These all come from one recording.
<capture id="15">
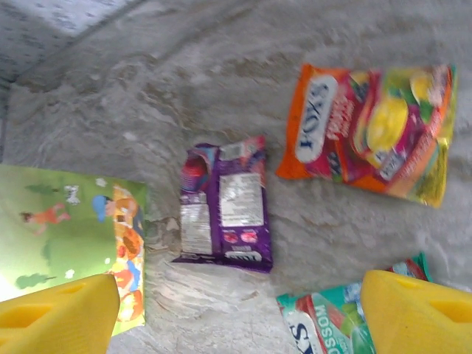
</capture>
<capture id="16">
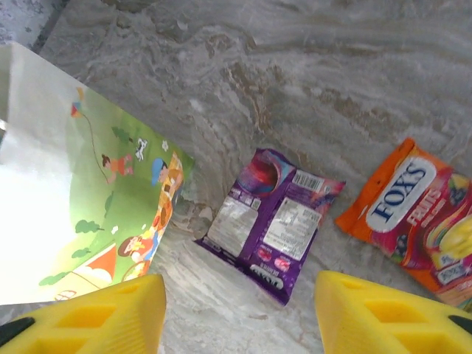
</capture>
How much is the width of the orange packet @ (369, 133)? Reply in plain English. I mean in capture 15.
The orange packet @ (369, 133) has a width of 16.1 centimeters.
